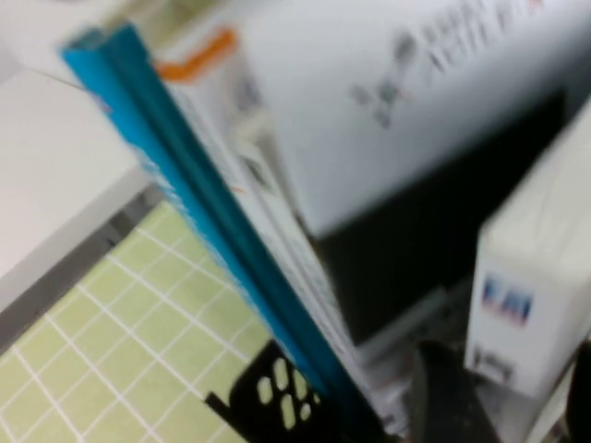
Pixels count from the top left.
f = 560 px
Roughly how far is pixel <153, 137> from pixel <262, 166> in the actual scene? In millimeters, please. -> 48 millimeters.
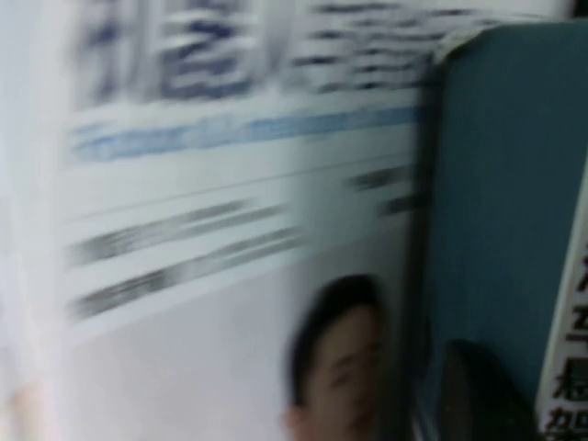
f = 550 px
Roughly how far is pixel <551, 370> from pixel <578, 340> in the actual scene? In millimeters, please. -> 7 millimeters.
